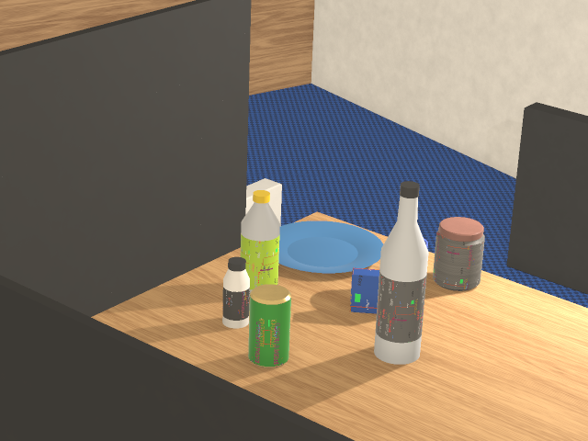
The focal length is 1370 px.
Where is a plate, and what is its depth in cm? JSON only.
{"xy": [327, 246], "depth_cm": 263.2}
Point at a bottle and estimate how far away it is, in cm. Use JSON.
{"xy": [236, 294], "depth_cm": 230.2}
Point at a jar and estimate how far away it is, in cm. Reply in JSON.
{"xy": [458, 254], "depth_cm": 245.2}
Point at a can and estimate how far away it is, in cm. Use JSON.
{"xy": [269, 325], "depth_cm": 217.4}
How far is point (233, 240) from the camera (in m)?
2.937
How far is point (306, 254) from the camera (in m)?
2.595
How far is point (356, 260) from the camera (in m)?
2.577
